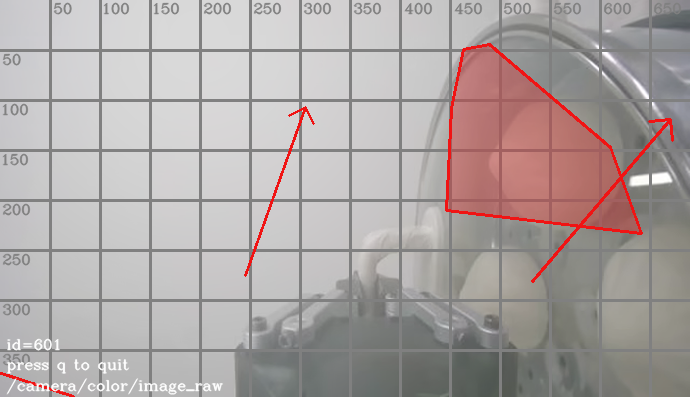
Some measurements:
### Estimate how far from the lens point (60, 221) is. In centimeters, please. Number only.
46.4

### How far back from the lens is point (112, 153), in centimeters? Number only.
47.5

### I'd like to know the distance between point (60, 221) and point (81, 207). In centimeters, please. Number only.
3.1

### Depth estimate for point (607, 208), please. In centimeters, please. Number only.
21.7

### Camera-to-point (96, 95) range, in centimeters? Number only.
47.8

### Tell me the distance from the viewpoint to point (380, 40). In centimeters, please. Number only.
51.0

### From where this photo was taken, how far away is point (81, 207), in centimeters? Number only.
46.7

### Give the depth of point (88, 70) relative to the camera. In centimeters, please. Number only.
48.0

